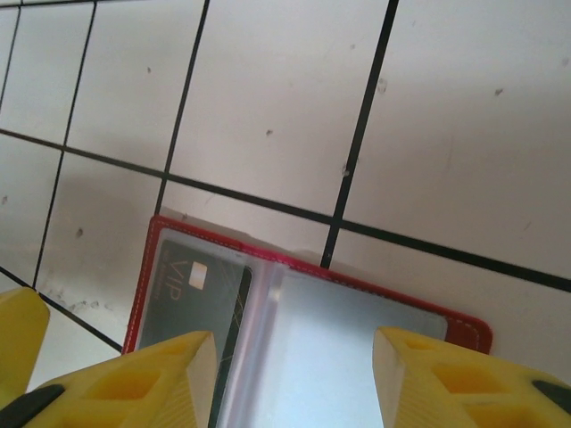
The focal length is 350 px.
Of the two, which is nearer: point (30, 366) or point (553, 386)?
point (553, 386)

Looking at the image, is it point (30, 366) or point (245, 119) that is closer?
point (30, 366)

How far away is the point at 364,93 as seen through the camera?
140 mm

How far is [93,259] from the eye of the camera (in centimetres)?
21.3

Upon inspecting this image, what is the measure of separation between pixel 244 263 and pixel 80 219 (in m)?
0.128

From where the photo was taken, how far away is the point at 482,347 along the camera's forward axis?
0.375 ft

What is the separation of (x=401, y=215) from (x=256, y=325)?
0.256 ft

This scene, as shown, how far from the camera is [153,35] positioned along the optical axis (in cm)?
20.1

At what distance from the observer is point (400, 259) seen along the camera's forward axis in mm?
129

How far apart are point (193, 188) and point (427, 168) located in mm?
111

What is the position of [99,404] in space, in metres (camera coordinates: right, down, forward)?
(-0.031, 0.031, 0.059)

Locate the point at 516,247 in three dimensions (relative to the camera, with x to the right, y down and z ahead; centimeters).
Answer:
(7.5, 1.0, 11.3)

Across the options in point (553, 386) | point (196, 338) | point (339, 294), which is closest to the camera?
point (553, 386)

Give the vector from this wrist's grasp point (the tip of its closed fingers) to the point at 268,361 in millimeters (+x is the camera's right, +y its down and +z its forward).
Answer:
(-9, 27, 58)

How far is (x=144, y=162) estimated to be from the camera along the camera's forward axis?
0.197 m

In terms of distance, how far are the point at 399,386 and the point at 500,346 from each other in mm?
61

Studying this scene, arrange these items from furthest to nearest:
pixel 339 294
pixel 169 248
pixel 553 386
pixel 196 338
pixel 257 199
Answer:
pixel 169 248 → pixel 257 199 → pixel 339 294 → pixel 196 338 → pixel 553 386

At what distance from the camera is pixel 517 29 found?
0.383 feet

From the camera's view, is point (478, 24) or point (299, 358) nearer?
point (478, 24)

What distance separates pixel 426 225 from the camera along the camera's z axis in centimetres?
12.6

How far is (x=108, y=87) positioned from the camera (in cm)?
21.7

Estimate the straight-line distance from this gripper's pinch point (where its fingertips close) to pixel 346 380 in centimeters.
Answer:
5.5

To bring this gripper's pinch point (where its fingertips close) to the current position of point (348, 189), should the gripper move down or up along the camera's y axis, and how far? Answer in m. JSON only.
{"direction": "up", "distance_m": 0.046}

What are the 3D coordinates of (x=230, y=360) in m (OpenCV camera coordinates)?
(-0.025, 0.065, 0.160)

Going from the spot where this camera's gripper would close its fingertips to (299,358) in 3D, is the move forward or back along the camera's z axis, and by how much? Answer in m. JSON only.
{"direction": "forward", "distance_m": 0.051}

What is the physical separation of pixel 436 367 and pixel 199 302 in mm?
125
